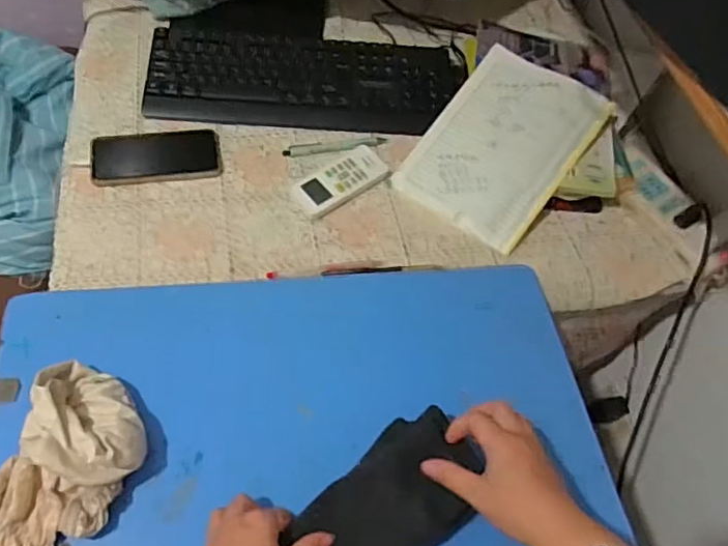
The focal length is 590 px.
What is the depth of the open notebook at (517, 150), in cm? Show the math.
Edge pixels: (559, 73), (447, 221)
Real size across the view ≈ 24.6 cm
Size in the image = √((559 − 447)² + (221 − 73)²) = 186 px
Distance = focal length × real size ÷ size in the image = 590 × 24.6 ÷ 186 = 78.0 cm
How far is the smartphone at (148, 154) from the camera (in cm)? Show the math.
Edge pixels: (90, 162), (220, 152)
Real size across the view ≈ 17.2 cm
Size in the image = √((220 − 90)² + (162 − 152)²) = 130 px
Distance = focal length × real size ÷ size in the image = 590 × 17.2 ÷ 130 = 78.1 cm
